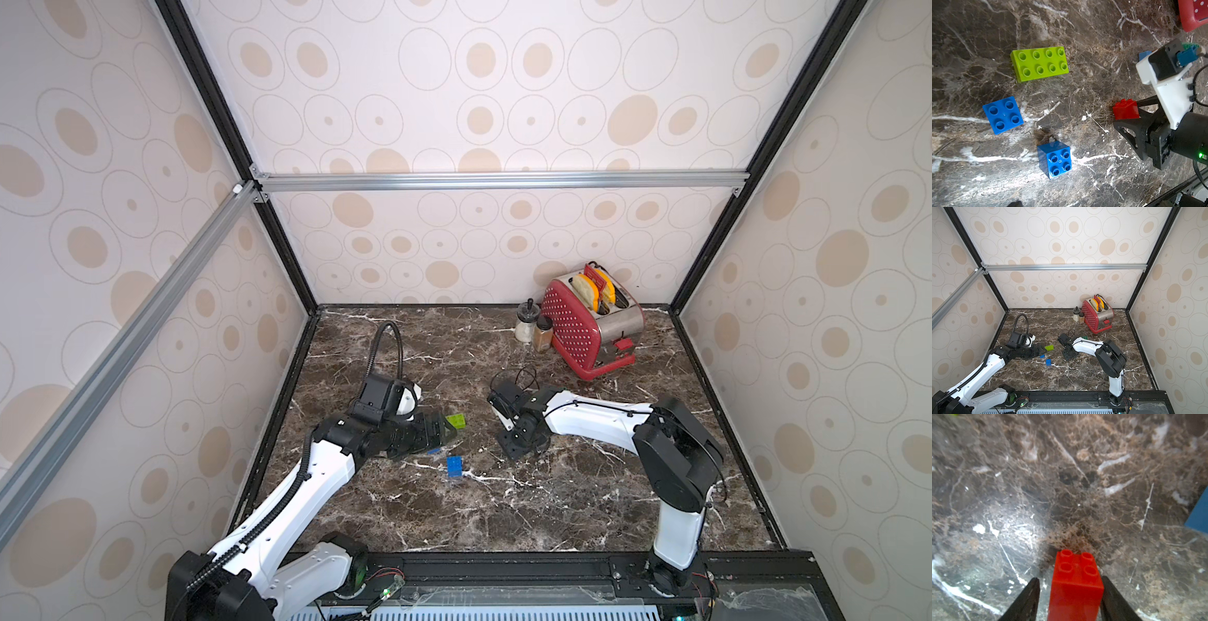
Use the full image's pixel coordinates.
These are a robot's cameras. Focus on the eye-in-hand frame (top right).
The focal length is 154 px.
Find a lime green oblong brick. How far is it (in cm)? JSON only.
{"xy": [1039, 64], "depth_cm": 18.5}
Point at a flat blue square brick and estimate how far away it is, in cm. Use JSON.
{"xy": [1002, 115], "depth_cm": 16.8}
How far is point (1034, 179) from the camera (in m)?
0.217
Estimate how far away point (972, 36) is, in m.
0.162
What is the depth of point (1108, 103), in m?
0.284
